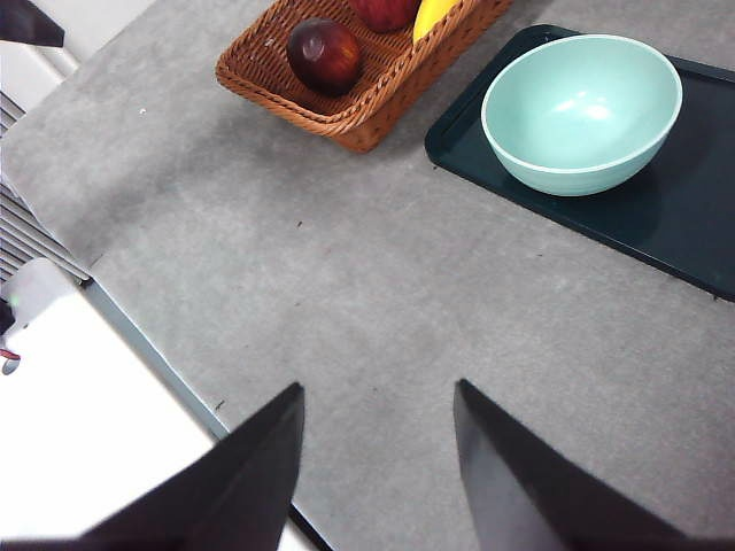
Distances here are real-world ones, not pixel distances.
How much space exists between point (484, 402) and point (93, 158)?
0.608 meters

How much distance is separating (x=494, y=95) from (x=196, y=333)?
0.289 metres

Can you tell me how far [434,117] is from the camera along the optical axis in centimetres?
45.1

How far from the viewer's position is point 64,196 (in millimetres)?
568

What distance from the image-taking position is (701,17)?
1.352ft

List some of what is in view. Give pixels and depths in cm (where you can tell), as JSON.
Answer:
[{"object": "red fruit", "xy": [386, 13]}, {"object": "wicker basket", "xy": [343, 108]}, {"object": "plum", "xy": [325, 55], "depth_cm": 45.2}]

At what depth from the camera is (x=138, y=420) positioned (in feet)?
1.282

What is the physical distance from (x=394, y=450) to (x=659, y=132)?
0.257 meters

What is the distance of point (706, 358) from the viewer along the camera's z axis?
0.290 metres

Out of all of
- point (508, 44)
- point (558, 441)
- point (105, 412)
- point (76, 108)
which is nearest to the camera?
point (558, 441)

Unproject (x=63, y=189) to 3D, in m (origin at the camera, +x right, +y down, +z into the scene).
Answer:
(-0.346, -0.093, 0.575)

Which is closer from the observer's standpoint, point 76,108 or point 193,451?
point 193,451

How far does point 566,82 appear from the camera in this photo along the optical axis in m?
0.381

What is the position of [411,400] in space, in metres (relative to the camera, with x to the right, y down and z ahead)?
(0.022, 0.081, 0.332)

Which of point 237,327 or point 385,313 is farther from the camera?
point 237,327

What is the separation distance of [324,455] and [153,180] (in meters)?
0.350

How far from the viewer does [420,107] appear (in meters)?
0.463

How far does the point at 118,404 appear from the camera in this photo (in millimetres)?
404
